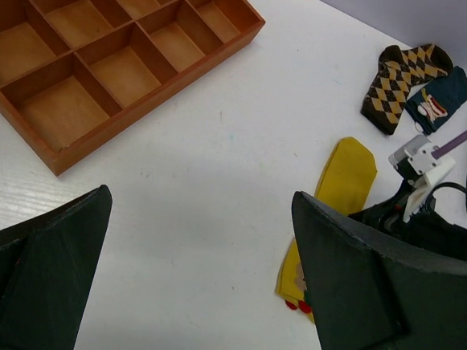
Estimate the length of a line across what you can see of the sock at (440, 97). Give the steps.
Physical size ~ 7.5 cm
Opposite edges: (429, 83), (453, 113)
Apparent size = sqrt((453 - 429)**2 + (113 - 83)**2) = 38 px
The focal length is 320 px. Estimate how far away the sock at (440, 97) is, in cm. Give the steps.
Distance = focal length * physical size / apparent size = 320 * 7.5 / 38 = 63.2 cm
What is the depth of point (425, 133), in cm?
59.9
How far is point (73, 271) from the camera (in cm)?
11.0
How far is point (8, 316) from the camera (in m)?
0.08
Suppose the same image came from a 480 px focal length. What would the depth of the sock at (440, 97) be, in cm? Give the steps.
Distance = focal length * physical size / apparent size = 480 * 7.5 / 38 = 94.7 cm
